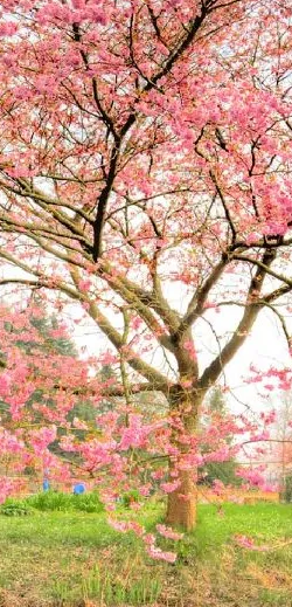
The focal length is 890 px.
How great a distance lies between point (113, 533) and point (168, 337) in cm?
332

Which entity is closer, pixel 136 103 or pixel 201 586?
pixel 136 103

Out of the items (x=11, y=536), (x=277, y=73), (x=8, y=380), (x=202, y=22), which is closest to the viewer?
(x=202, y=22)

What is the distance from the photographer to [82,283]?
8847 mm

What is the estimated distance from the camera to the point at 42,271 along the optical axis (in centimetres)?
997

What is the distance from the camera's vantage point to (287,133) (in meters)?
8.69

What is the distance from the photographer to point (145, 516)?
46.1 feet

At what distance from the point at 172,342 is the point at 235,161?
290 centimetres

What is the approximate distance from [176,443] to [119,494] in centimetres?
167

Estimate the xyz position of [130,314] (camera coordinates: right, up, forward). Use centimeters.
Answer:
(-15, -10, 868)

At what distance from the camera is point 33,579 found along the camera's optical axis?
1018 cm

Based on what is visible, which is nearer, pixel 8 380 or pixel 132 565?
pixel 8 380

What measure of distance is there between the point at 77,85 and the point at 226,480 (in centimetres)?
1680

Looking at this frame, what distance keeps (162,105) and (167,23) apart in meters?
1.30

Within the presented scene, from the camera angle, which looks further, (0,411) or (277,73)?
(277,73)

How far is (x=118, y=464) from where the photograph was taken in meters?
7.67

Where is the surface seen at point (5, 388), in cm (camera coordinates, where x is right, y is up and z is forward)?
(-116, -70, 741)

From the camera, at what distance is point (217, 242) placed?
28.3 ft

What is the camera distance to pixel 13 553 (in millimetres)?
11233

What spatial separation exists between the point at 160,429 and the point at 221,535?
11.6 feet

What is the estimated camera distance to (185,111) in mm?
6708

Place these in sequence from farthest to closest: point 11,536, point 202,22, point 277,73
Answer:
point 11,536 > point 277,73 > point 202,22

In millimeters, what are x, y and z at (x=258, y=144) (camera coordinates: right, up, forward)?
(936, 1319, 7340)
